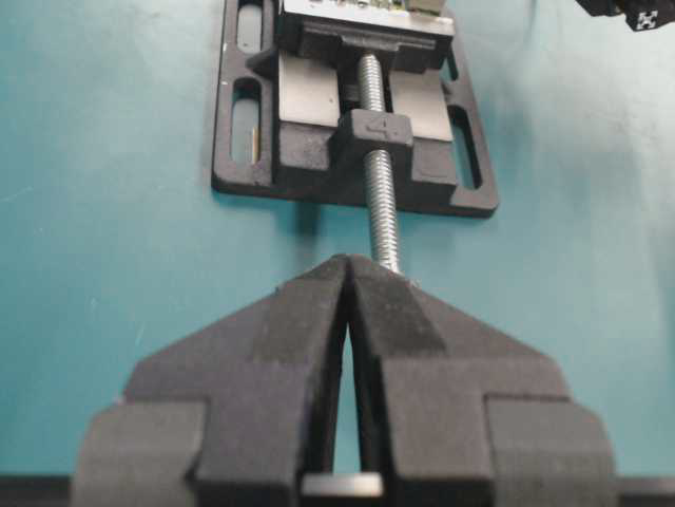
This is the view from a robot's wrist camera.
Which is closer to where the photo was taken from, the spot at (565,38) or the spot at (290,241)?
Answer: the spot at (290,241)
Out of the spot at (440,216) and the spot at (576,397), which is closer in?
Answer: the spot at (576,397)
The spot at (316,257) or the spot at (161,31), farther from camera?
Answer: the spot at (161,31)
Judge whether the spot at (172,198) lies more than 46 centimetres away from the camera. True or false?
Answer: false
How much distance lies between the spot at (440,216) and the spot at (316,257), point to point?
Answer: roughly 8.3 centimetres
